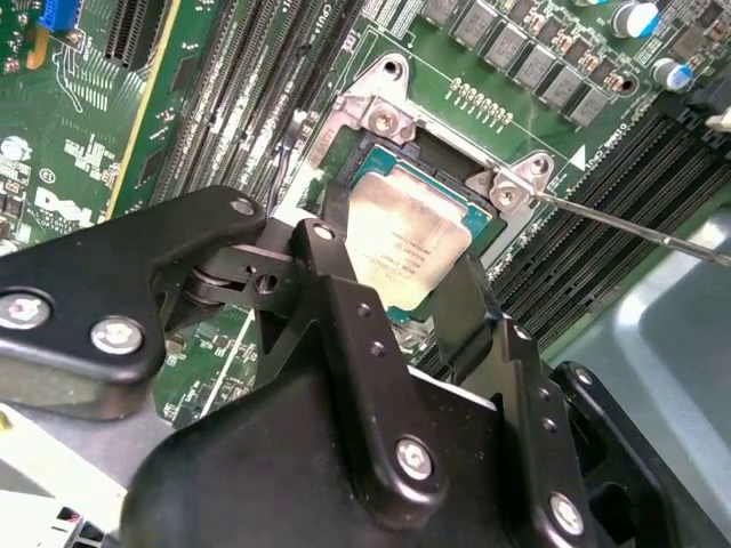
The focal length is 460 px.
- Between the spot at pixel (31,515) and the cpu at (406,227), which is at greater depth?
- The spot at pixel (31,515), I'd say.
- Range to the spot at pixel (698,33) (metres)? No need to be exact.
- That's 0.12 metres.
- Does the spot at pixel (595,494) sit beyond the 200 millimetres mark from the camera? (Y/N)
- N
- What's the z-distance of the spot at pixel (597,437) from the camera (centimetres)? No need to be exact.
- The depth is 10 centimetres.
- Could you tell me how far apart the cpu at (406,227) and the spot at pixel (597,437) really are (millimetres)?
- Estimated: 78 millimetres.
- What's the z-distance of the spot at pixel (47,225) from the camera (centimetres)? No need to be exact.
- It's 16 centimetres away.
